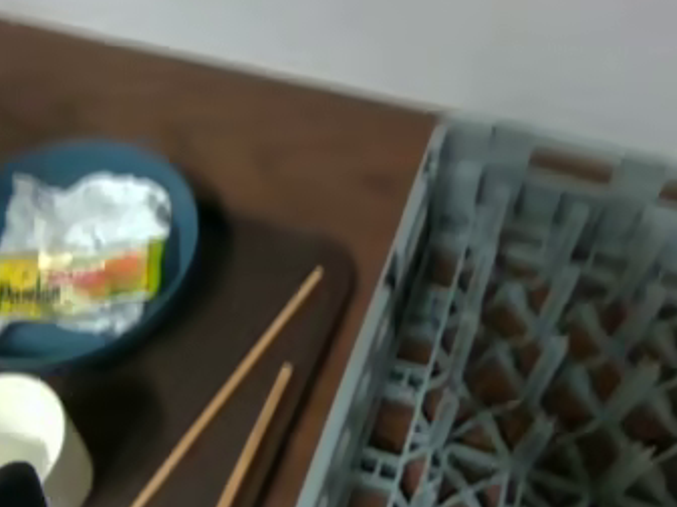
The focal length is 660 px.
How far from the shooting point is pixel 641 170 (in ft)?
1.50

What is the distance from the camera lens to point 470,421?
427mm

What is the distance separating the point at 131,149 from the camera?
533 millimetres

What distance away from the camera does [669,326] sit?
47.2 centimetres

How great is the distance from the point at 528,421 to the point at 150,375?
0.871ft

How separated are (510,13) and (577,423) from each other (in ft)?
1.07

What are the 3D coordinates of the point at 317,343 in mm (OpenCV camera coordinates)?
(-15, 66, 479)

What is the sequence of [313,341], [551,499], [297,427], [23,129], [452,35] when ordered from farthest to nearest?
[23,129] → [452,35] → [313,341] → [297,427] → [551,499]

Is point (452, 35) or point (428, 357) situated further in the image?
point (452, 35)

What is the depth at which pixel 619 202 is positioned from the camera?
1.592 ft

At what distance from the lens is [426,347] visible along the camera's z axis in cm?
46.9

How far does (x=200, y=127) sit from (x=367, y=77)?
0.17 meters

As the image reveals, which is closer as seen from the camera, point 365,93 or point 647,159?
point 647,159

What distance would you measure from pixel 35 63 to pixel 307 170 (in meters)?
0.32

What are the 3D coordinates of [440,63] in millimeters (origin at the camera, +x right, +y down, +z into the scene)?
(92, -171, 593)

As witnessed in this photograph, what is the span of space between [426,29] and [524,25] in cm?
8.4

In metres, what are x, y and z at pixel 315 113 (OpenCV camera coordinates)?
(-0.021, -0.134, 0.635)

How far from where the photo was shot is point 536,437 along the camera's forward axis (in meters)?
0.40

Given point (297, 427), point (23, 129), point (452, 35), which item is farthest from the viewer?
point (23, 129)

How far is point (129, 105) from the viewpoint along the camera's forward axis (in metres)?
0.64

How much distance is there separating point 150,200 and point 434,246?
0.746ft

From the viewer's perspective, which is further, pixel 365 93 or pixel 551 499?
pixel 365 93

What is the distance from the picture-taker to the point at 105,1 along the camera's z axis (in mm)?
664
